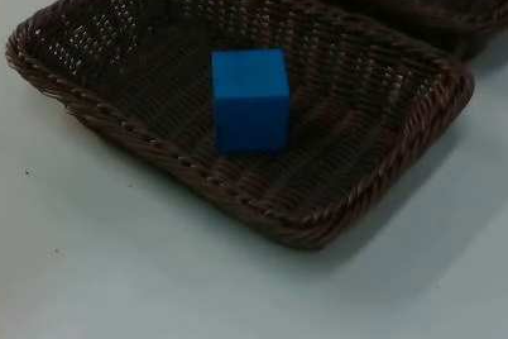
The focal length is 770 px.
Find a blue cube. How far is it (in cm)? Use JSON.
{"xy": [252, 86], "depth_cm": 50.5}
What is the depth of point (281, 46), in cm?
58.9
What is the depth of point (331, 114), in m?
0.56
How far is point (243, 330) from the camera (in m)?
0.46
